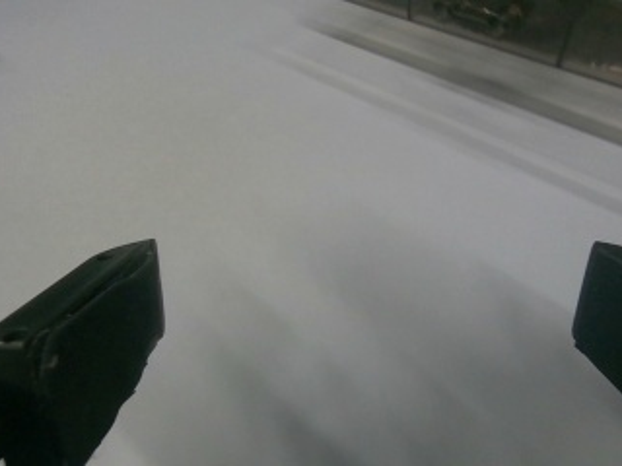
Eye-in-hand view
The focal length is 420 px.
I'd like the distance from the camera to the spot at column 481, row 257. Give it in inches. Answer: About 6.1 inches from the camera.
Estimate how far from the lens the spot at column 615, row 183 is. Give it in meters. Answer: The camera is 0.167 meters from the spot at column 615, row 183.
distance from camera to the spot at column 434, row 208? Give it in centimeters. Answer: The spot at column 434, row 208 sits about 17.1 centimeters away.
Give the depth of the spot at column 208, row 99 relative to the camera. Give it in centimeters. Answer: Around 23.6 centimeters.
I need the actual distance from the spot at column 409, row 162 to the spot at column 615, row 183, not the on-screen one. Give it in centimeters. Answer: Looks like 8.4 centimeters.
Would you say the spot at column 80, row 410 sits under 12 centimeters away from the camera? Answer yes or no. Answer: yes
